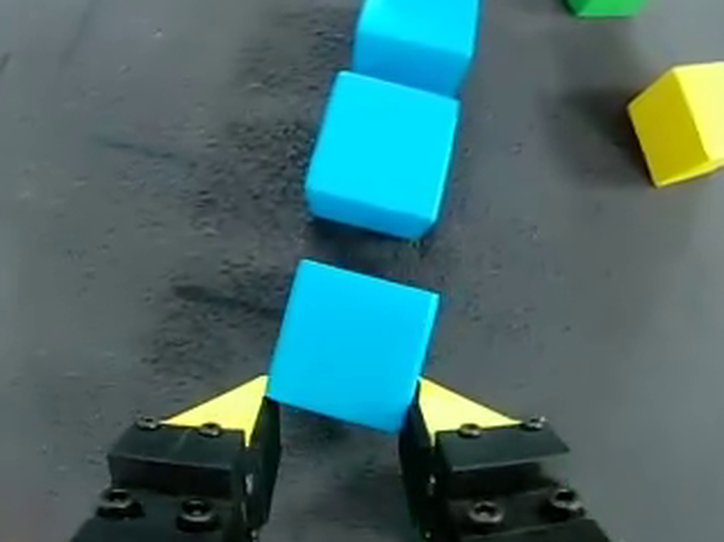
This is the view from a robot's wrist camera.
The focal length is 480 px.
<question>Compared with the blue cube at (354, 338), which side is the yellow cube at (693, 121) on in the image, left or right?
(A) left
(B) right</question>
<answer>B</answer>
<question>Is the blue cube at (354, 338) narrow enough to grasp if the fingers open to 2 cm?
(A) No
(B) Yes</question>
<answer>A</answer>
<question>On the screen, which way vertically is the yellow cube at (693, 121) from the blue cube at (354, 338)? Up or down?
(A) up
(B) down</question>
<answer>A</answer>
